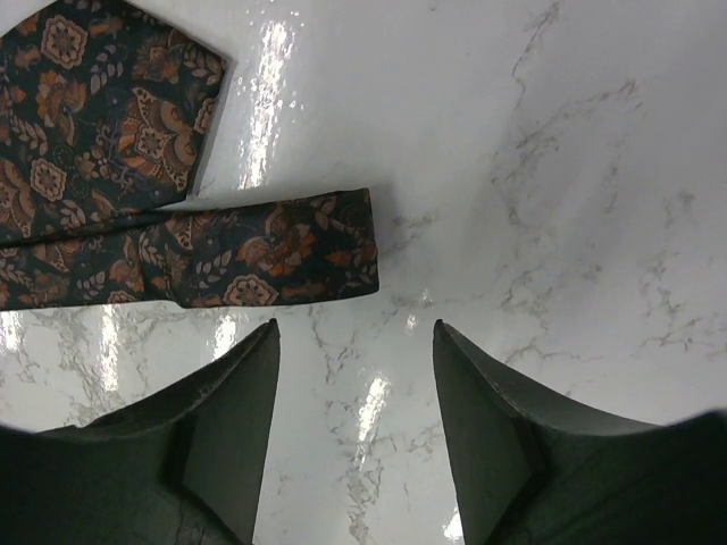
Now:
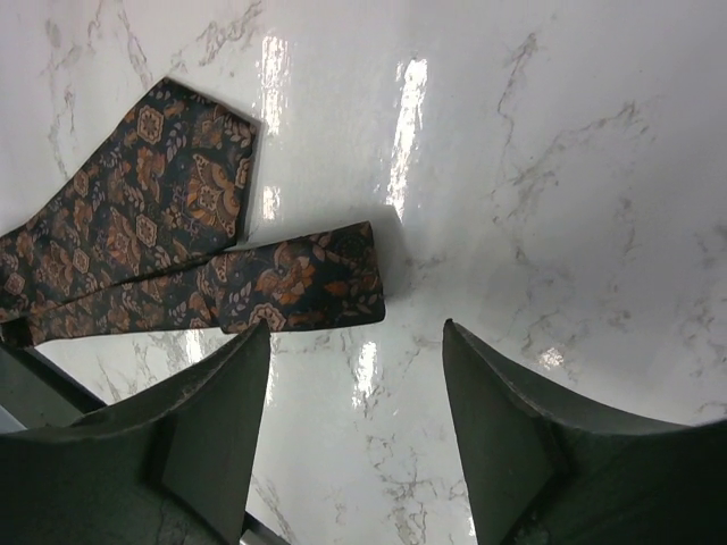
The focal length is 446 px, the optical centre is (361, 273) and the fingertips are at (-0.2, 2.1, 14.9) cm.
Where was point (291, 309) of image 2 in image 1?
[284, 281]
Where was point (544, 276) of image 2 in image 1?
[532, 235]
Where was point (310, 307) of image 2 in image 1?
[308, 278]
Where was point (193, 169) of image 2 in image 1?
[132, 106]
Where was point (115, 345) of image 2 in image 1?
out of view
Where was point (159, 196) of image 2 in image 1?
[74, 137]
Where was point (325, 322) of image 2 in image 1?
[327, 294]
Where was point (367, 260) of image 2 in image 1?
[369, 229]
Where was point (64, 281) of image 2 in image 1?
out of view
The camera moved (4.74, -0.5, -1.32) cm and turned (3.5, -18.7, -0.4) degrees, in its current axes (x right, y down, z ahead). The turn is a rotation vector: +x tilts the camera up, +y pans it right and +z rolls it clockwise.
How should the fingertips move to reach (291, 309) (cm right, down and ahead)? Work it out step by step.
Same point in image 1: (284, 281)
Lens distortion: small
Corrected for the turn = (284, 281) rotated by (-3.5, 18.7, 0.4) degrees = (431, 308)
Disparity in x = 431 - 291 = 140 px
Pixels from centre = 431 - 361 = 70 px
Depth = (focal length * move right - pixels from centre * move ahead) / disparity = (446 * 4.74 - 70 * (-1.32)) / 140 = (2114.04 - (-92.4)) / 140 = 2206.44 / 140 = 15.8 cm
Right of the camera = (x - centre x) * depth / focal length = (291 - 361) * 15.8 / 446 = -2.5 cm
Down from the camera = (y - centre y) * depth / focal length = (309 - 273) * 15.8 / 446 = 1.3 cm
From the fingertips = (right, down, depth) - fingertips = (-2.5, 1.3, 15.8) - (-0.2, 2.1, 14.9) = (-2.3, -0.8, 0.9) cm
Between the fingers? maybe
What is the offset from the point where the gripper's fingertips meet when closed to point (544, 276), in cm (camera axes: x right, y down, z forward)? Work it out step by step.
Same point in image 1: (532, 235)
Lens distortion: small
Corrected for the turn = (532, 235) rotated by (-3.5, 18.7, 0.4) degrees = (730, 259)
Disparity in x = 730 - 544 = 186 px
Pixels from centre = 730 - 361 = 369 px
Depth = (focal length * move right - pixels from centre * move ahead) / disparity = (446 * 4.74 - 369 * (-1.32)) / 186 = (2114.04 - (-487.08)) / 186 = 2601.12 / 186 = 14.0 cm
Right of the camera = (x - centre x) * depth / focal length = (544 - 361) * 14.0 / 446 = 5.7 cm
Down from the camera = (y - centre y) * depth / focal length = (276 - 273) * 14.0 / 446 = 0.1 cm
From the fingertips = (right, down, depth) - fingertips = (5.7, 0.1, 14.0) - (-0.2, 2.1, 14.9) = (5.9, -2.0, -0.9) cm
Between the fingers? no
